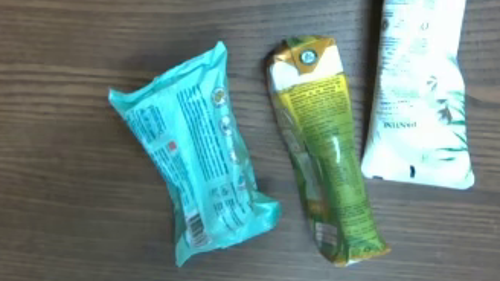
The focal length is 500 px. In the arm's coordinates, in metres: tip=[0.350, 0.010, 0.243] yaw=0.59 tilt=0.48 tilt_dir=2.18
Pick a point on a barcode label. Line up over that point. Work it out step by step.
Barcode label: pixel (197, 228)
Where the gripper would land: (242, 153)
Offset right in the image ≈ -0.028 m
Offset up in the image ≈ -0.050 m
Image right, in the arm's axes = (cos(yaw), sin(yaw)) = (cos(0.59), sin(0.59)) = (0.831, 0.556)
Image up, in the arm's axes = (-sin(yaw), cos(yaw)) = (-0.556, 0.831)
Move = offset right * image right + offset up * image up = -0.028 * (0.831, 0.556) + (-0.050) * (-0.556, 0.831) = (0.005, -0.057) m
Goal = tip + move = (0.350, 0.010) + (0.005, -0.057) = (0.355, -0.047) m
Length of the move = sqrt(0.005^2 + (-0.057)^2) = 0.057 m
Lined up already (within 0.02 m)? 0.057 >= 0.02, so no
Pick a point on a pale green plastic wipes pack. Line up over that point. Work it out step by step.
Pale green plastic wipes pack: pixel (176, 113)
Where the gripper would land: (242, 153)
Offset right in the image ≈ -0.043 m
Offset up in the image ≈ 0.024 m
Image right, in the arm's axes = (cos(yaw), sin(yaw)) = (cos(0.59), sin(0.59)) = (0.831, 0.556)
Image up, in the arm's axes = (-sin(yaw), cos(yaw)) = (-0.556, 0.831)
Move = offset right * image right + offset up * image up = -0.043 * (0.831, 0.556) + 0.024 * (-0.556, 0.831) = (-0.049, -0.004) m
Goal = tip + move = (0.350, 0.010) + (-0.049, -0.004) = (0.301, 0.006) m
Length of the move = sqrt((-0.049)^2 + (-0.004)^2) = 0.049 m
Lined up already (within 0.02 m)? 0.049 >= 0.02, so no
